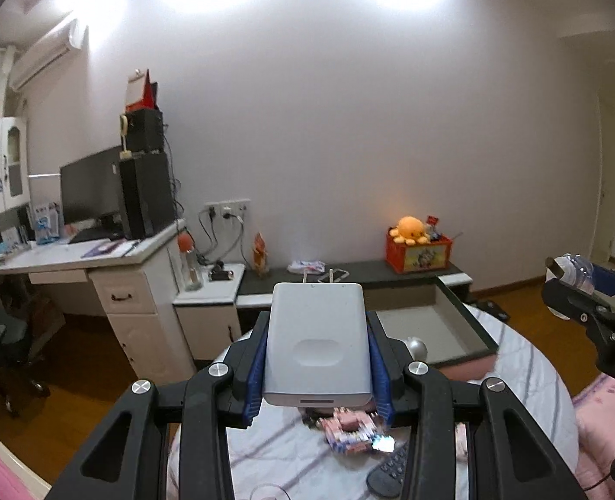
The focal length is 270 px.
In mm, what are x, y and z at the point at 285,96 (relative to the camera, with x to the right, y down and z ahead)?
(-114, -770, 1184)

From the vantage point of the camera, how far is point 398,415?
61mm

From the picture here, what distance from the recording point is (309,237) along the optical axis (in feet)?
4.75

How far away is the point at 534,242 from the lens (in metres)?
1.59

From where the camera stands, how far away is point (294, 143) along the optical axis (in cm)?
127.2

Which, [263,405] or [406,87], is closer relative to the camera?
[263,405]

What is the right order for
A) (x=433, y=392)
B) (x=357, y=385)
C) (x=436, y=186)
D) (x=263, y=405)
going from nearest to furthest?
(x=433, y=392) < (x=357, y=385) < (x=263, y=405) < (x=436, y=186)

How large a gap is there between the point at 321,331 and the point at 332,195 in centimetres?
132.6

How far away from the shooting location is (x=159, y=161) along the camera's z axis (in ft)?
3.56

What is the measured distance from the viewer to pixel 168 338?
0.99 m

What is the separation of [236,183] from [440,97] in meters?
1.26

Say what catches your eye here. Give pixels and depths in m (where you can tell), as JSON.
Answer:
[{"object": "low dark shelf", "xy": [364, 275]}, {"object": "silver ball", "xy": [417, 346], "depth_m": 0.325}, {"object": "white charger plug", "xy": [317, 341], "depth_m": 0.094}, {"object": "desk", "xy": [104, 268], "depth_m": 0.841}]

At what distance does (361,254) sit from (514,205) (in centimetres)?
123.2

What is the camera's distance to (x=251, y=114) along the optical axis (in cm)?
120.1

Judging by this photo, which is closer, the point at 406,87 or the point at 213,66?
the point at 213,66

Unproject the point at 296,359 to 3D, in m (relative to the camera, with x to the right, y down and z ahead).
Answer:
(-0.004, 0.039, 0.090)

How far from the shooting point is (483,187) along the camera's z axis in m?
1.42

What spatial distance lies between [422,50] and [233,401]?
1.73m
